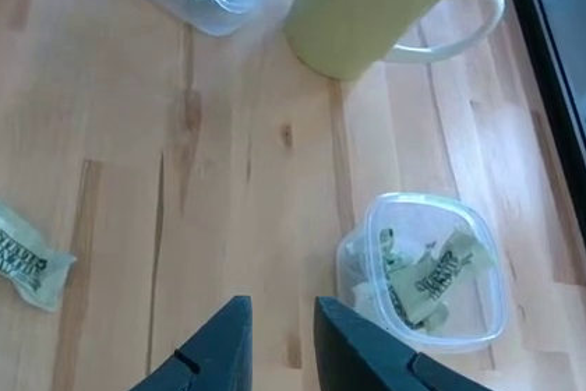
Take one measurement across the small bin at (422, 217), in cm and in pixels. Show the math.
Actual size ≈ 9.1 cm
Opposite edges: (336, 273), (500, 273)
Size in the image = 500 - 336 = 164 px
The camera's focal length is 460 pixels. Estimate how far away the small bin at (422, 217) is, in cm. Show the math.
Distance from the camera = focal length · actual size / size in the image = 460 · 9.1 / 164 = 25.5 cm
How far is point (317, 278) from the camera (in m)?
0.280
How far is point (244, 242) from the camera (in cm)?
27.1
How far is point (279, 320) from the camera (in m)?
0.262
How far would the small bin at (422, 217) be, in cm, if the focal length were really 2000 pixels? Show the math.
Distance from the camera = focal length · actual size / size in the image = 2000 · 9.1 / 164 = 111.0 cm
